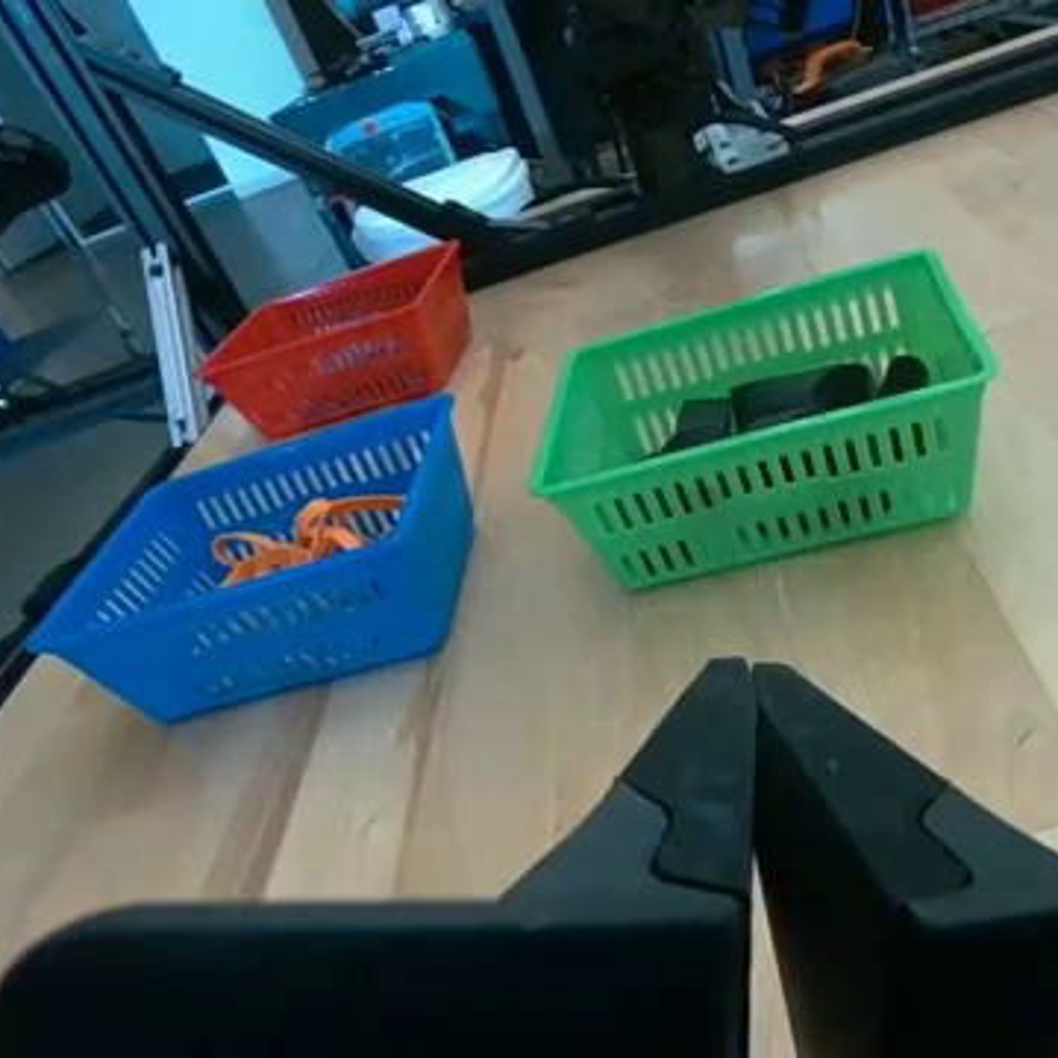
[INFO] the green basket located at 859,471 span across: 14.6 centimetres
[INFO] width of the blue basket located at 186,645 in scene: 16.3 centimetres
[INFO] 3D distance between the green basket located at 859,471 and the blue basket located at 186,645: 24.3 centimetres
